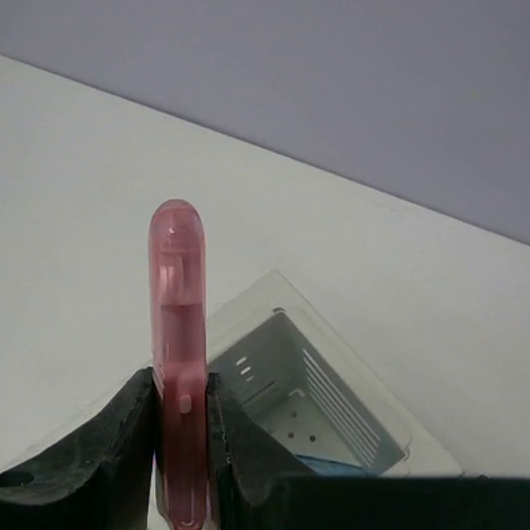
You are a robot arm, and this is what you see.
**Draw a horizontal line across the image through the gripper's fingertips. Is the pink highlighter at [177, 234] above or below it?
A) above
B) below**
A) above

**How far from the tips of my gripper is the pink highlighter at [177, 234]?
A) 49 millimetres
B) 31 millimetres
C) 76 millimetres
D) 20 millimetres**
A) 49 millimetres

